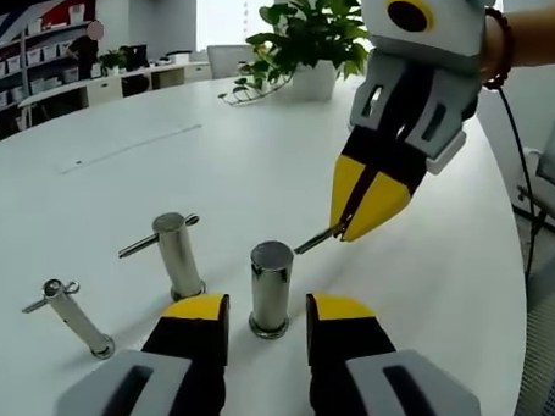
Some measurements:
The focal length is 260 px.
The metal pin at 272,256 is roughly 1.8 cm across.
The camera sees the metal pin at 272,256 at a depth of 11.5 cm.
